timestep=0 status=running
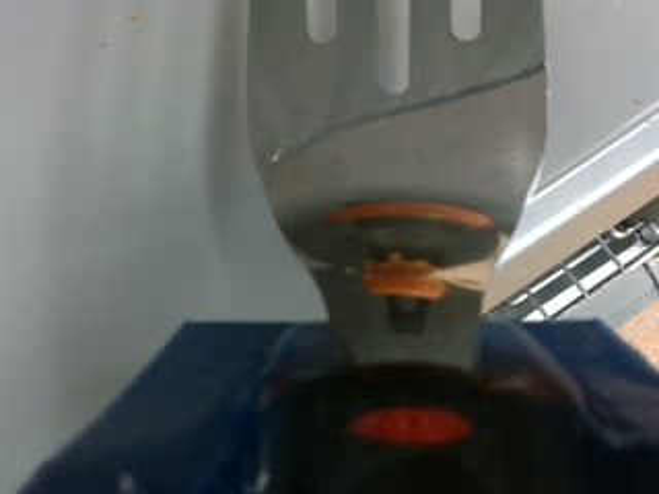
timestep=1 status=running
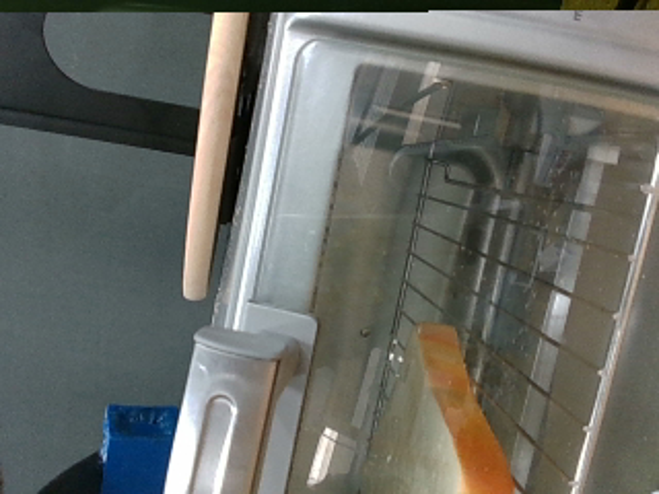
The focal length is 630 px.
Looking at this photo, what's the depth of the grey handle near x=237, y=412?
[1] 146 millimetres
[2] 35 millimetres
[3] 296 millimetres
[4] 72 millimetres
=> 1
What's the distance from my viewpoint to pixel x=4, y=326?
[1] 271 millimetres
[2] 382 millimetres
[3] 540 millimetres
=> 3
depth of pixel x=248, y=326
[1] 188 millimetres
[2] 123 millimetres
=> 1
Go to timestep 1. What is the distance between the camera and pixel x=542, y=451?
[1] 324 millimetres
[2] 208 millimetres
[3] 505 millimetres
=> 2
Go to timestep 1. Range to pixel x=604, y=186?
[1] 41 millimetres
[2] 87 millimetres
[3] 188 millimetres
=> 3
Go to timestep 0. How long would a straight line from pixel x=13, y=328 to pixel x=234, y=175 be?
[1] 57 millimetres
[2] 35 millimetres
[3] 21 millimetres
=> 1
